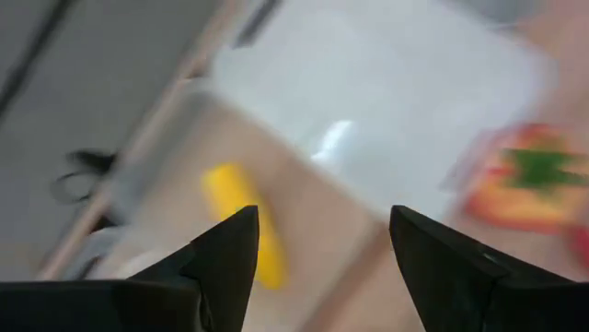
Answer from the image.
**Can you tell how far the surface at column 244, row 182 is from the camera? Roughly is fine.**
Approximately 28 centimetres.

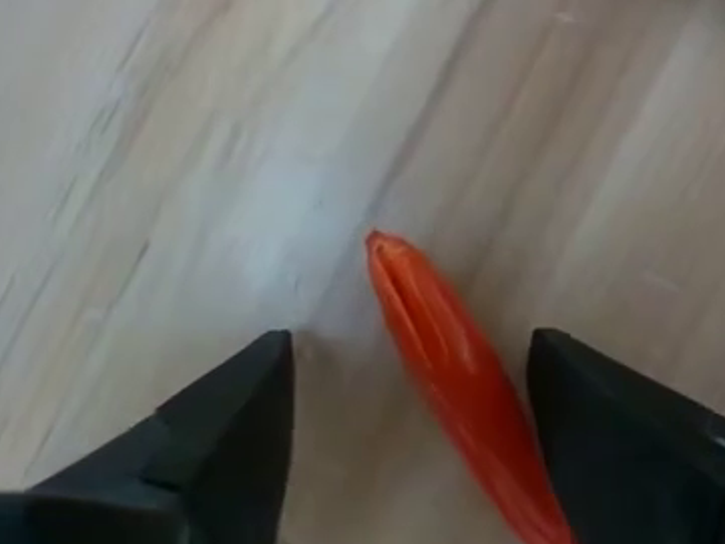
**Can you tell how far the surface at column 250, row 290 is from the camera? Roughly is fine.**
Approximately 12 centimetres.

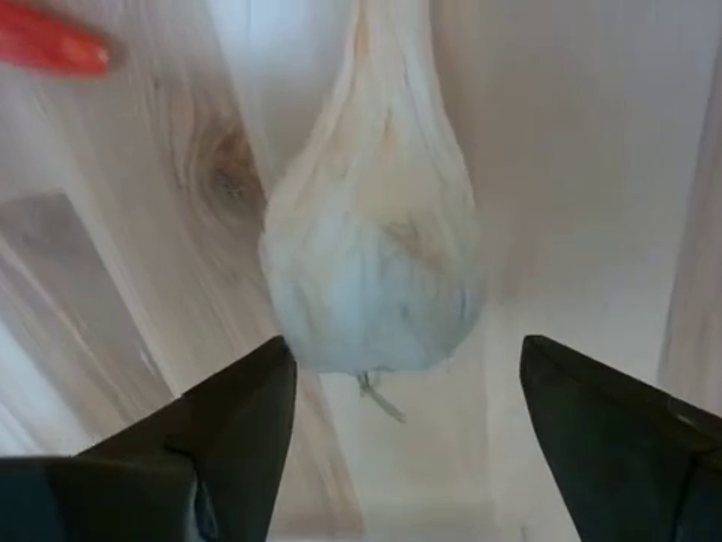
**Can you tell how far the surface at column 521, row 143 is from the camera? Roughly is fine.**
Approximately 10 centimetres.

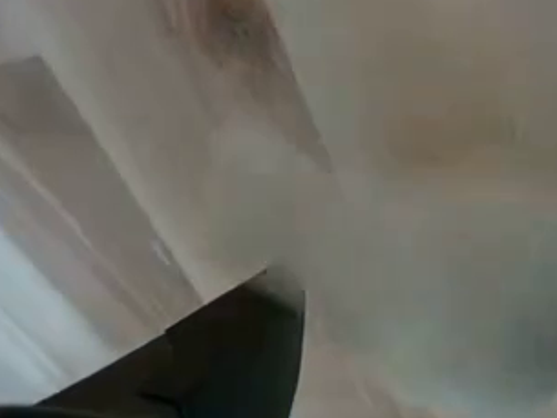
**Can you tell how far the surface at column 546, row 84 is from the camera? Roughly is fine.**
Approximately 10 centimetres.

